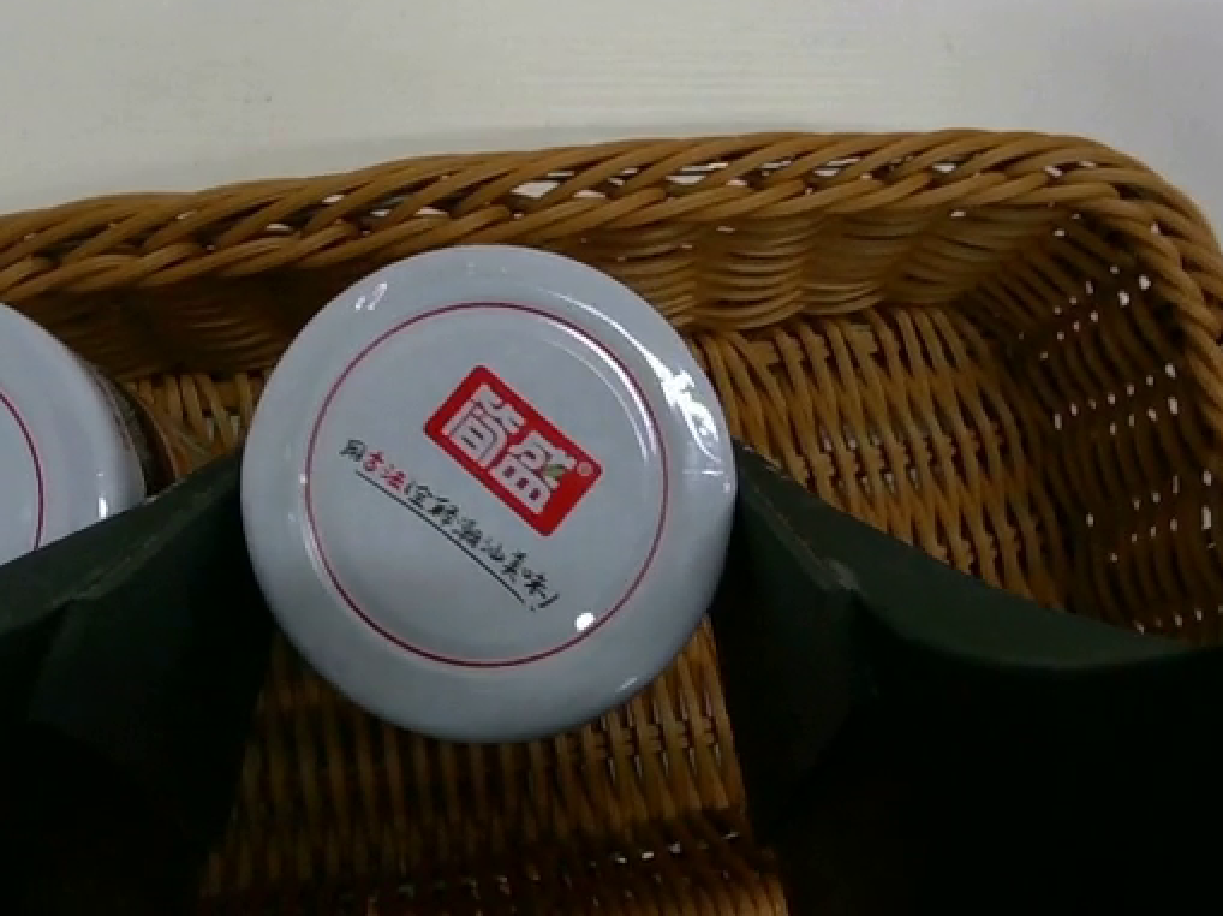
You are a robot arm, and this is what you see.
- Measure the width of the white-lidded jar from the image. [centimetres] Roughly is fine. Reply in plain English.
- It's about 6 centimetres across.
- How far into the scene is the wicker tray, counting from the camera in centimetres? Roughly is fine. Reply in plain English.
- Close to 21 centimetres.
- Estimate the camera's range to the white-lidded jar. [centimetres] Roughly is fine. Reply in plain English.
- Its depth is about 12 centimetres.
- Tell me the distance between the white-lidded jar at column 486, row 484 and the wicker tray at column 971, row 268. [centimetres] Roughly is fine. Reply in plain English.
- I get 14 centimetres.
